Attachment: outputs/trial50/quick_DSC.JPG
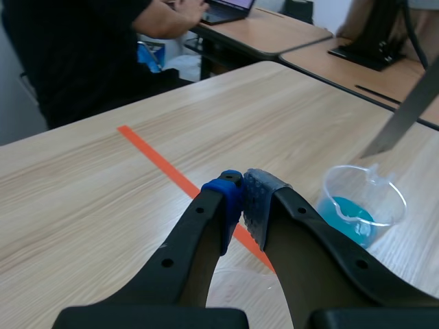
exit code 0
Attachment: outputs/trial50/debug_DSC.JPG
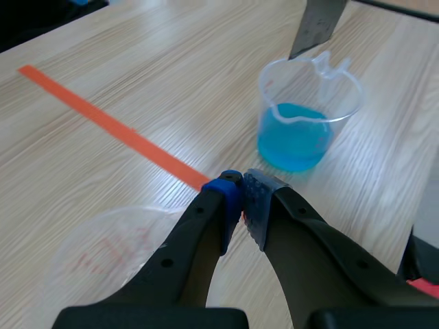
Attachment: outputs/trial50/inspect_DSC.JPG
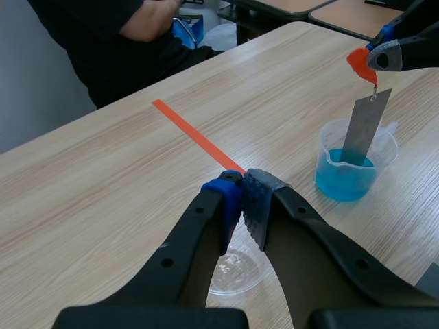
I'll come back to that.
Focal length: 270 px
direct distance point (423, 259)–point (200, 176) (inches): 12.3
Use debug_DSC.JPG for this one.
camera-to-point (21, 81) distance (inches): 14.8
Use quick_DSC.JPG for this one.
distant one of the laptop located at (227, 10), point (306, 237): laptop located at (227, 10)
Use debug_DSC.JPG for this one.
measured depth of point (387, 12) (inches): 20.5
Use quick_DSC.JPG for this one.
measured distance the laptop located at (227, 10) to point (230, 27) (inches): 7.4
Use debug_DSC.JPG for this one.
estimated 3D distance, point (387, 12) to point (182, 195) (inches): 21.8
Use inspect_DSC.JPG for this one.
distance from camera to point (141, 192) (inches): 16.3
